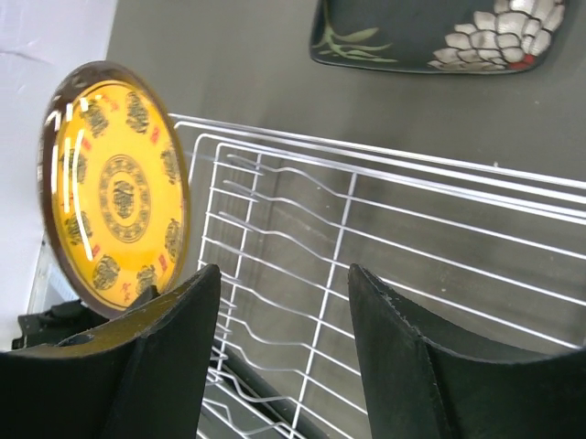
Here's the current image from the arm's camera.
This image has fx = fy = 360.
Looking at this photo, what's the depth of point (44, 48) in inches? Digits only. Answer: 22.6
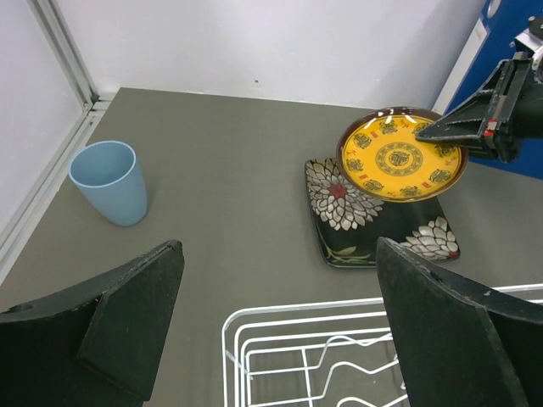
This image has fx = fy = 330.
Looking at this photo, what's the depth of point (502, 114) in inches? Digits only. Answer: 13.3
